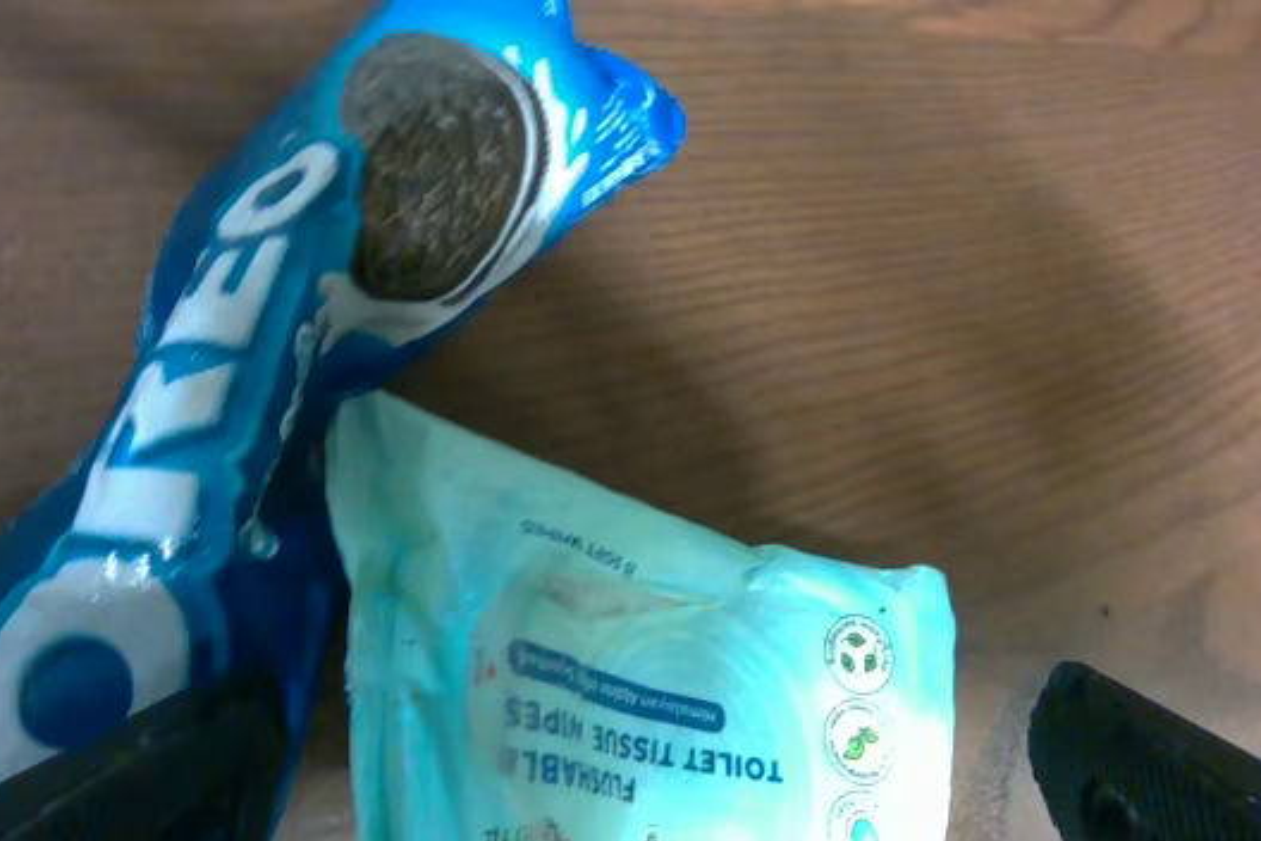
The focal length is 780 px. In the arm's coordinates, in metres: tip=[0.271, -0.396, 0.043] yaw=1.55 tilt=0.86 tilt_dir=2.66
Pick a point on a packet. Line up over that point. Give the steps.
Packet: at (653, 691)
Going straight down, the gripper lands at: (573, 697)
Gap right in the image ≈ 0.013 m
Gap up in the image ≈ 0.000 m
Image right, in the arm's axes = (cos(yaw), sin(yaw)) = (cos(1.55), sin(1.55)) = (0.021, 1.000)
Image up, in the arm's axes = (-sin(yaw), cos(yaw)) = (-1.000, 0.021)
Move = gap right × image right + gap up × image up = 0.013 × (0.021, 1.000) + 0.000 × (-1.000, 0.021) = (0.000, 0.013) m
Goal = tip + move = (0.271, -0.396) + (0.000, 0.013) = (0.271, -0.383) m
Length of the move = √(0.000² + 0.013²) = 0.013 m
Lined up before moving (within 0.02 m)? 0.013 < 0.02, so yes
